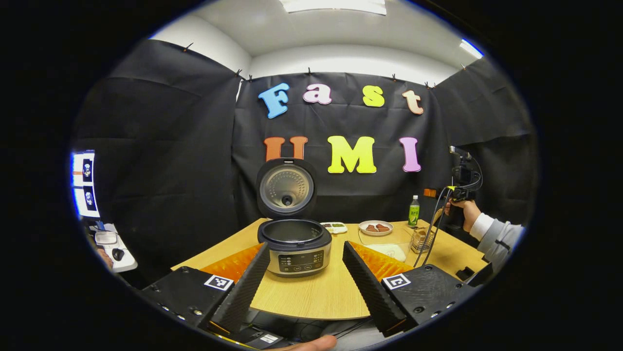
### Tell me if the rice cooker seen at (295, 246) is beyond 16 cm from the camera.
yes

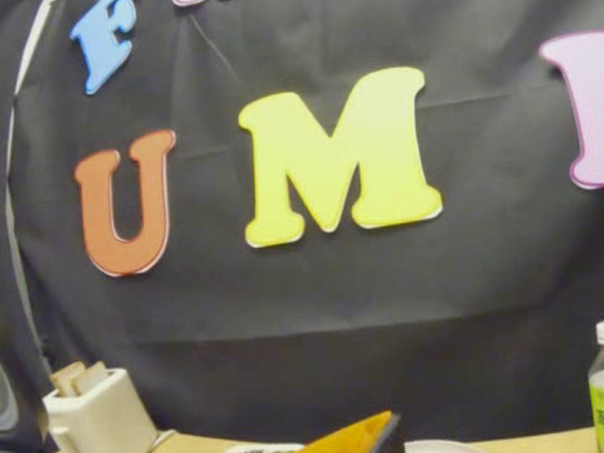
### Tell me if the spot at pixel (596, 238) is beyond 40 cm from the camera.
yes

